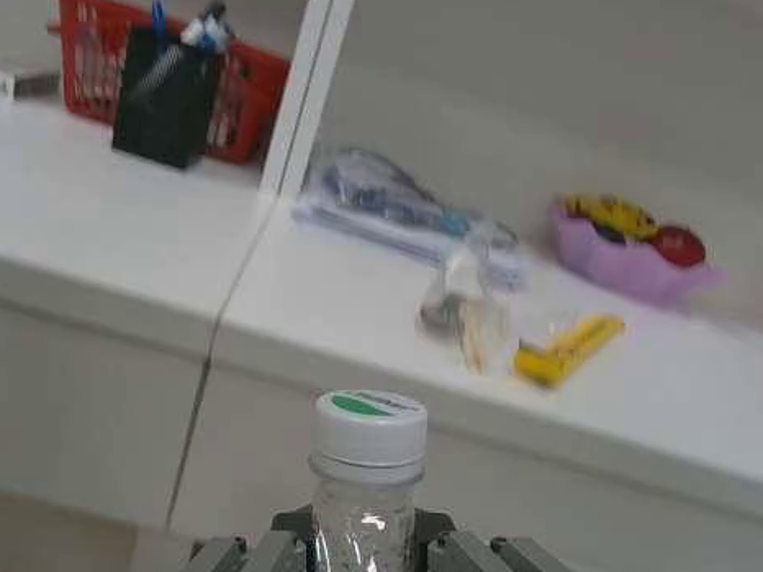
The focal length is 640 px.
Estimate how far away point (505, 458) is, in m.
0.35
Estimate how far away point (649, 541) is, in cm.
36.6
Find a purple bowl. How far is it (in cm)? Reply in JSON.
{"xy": [632, 267], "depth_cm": 66.9}
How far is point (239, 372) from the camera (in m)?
0.33
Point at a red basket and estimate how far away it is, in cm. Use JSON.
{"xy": [94, 22], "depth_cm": 61.9}
